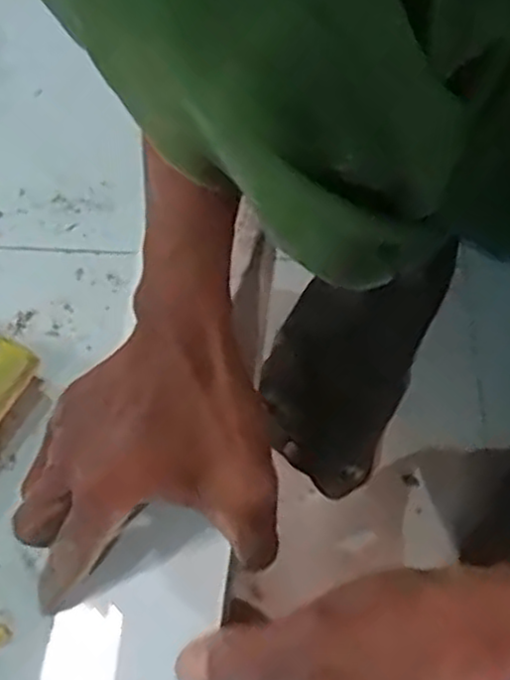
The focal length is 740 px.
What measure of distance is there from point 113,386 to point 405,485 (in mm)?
237

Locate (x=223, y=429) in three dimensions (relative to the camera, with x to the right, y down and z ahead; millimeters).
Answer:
(-15, 40, 350)

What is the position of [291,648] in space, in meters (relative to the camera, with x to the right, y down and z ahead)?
(0.015, 0.128, 0.326)

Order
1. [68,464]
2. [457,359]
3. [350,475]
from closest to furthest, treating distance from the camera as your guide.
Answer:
1. [68,464]
2. [350,475]
3. [457,359]

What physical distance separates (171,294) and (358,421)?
7.52 inches

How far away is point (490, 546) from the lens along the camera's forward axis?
0.499 metres

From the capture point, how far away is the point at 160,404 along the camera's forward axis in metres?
0.359

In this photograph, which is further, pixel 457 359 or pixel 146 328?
pixel 457 359

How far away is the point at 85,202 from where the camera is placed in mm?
625

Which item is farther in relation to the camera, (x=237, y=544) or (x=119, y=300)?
(x=119, y=300)

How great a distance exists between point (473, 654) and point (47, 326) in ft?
1.258

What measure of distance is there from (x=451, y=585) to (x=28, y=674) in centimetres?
27.9

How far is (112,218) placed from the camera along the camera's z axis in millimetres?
615

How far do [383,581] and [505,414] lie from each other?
239 millimetres

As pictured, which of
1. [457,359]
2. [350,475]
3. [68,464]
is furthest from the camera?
[457,359]

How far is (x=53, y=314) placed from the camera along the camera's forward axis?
57.5cm

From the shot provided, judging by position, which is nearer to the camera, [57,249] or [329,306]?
[329,306]

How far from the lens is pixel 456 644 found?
315 mm

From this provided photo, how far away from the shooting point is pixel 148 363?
37.1 cm

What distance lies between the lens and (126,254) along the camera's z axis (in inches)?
23.53

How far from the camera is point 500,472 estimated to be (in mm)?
520

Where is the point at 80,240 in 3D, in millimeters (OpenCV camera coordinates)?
(-145, -84, 608)

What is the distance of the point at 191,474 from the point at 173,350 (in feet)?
0.192
